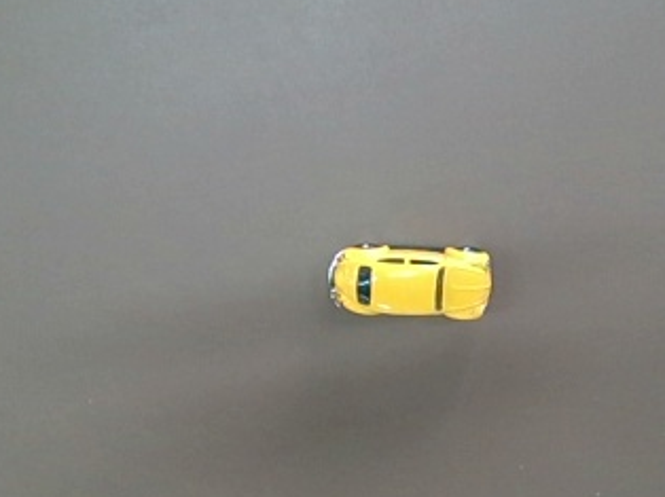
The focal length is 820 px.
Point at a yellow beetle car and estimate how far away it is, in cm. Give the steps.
Pixel: (371, 278)
Edge pixels: (328, 278), (489, 285)
Apparent size = sqrt((489 - 328)^2 + (285 - 278)^2) = 161 px
Actual size ≈ 10.9 cm
Depth = focal length * actual size / apparent size = 820 * 10.9 / 161 = 55.5 cm
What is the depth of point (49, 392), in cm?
58.6
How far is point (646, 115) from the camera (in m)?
0.562
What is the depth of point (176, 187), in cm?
56.3
